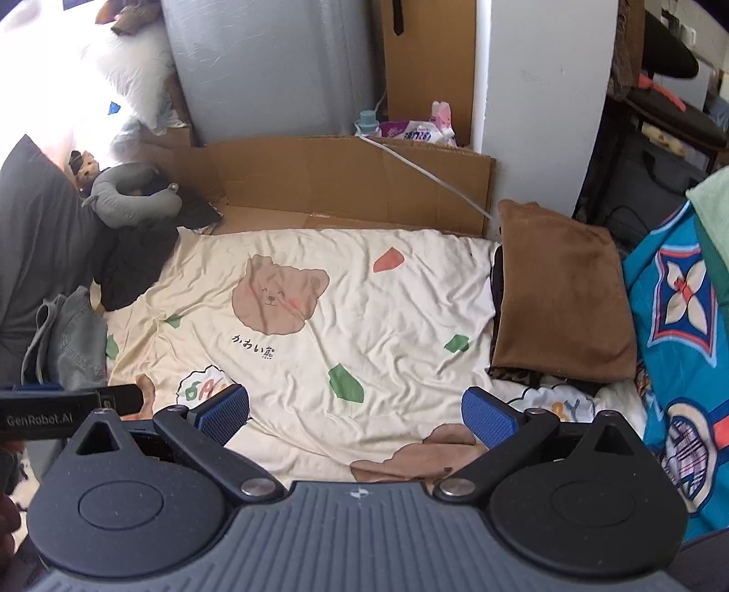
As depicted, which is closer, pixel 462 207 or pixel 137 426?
pixel 137 426

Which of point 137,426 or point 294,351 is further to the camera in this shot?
point 294,351

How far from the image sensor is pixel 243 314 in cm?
65.5

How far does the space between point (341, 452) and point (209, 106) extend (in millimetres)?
878

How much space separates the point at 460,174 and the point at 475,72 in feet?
1.12

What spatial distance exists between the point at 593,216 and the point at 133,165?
1.34m

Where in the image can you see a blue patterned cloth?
[684,328]

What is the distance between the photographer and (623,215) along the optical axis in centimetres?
69.1

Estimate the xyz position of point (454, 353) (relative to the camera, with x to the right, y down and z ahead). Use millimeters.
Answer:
(153, 72, 563)

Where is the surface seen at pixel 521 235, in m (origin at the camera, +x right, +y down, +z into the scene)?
(0.274, -0.134, 0.543)

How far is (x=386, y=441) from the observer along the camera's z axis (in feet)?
1.58

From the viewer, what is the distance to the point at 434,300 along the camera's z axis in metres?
0.64

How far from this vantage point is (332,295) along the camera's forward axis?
0.67m

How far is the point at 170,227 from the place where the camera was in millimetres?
748

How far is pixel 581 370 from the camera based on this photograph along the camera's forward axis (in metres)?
0.48

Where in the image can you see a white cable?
(424, 172)

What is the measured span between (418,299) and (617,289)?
39.2 cm

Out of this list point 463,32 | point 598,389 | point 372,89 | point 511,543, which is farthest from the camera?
point 372,89

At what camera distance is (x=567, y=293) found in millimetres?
494

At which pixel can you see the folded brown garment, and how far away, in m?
[561, 300], 0.490 m
